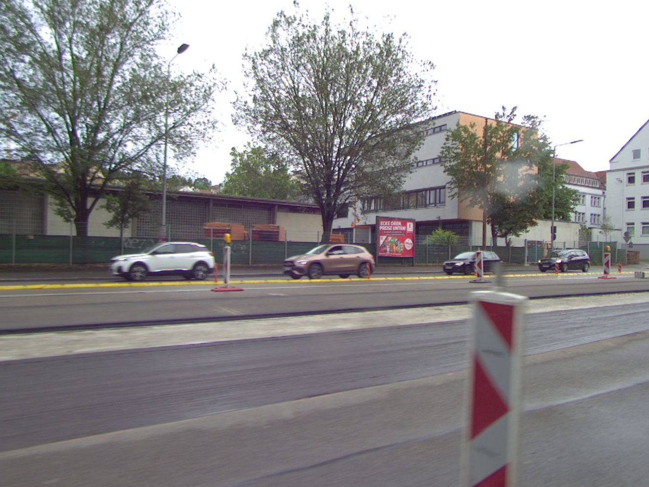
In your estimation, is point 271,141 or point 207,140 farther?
point 271,141

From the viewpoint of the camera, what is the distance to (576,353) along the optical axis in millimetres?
7203

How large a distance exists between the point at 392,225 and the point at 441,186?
1741 centimetres

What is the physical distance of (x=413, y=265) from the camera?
1320 inches

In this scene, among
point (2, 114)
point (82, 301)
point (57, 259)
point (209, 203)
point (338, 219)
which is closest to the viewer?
point (82, 301)

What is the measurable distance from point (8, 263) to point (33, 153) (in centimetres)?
548

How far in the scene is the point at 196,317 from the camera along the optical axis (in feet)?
29.2

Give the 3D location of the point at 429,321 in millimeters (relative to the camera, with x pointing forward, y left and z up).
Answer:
(9661, -2056, -1492)

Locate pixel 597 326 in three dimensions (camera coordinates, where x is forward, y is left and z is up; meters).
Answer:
(9.72, -5.27, -1.55)

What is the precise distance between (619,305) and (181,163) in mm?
17763

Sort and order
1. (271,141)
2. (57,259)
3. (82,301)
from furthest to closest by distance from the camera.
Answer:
(271,141), (57,259), (82,301)

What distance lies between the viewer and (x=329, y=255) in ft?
70.7

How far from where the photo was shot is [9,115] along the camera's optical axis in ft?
58.3

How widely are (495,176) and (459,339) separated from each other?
46.4m

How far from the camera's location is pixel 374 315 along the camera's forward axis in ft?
33.5

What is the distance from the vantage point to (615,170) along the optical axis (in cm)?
7939

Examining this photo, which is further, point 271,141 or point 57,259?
point 271,141

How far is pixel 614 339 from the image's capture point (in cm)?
824

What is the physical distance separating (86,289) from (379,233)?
79.1 ft

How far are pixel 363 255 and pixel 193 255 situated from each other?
25.6 feet

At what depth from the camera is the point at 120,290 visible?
1246 cm

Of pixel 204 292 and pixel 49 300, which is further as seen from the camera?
pixel 204 292

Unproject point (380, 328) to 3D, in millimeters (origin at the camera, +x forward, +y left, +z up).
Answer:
(8824, -1006, -1492)
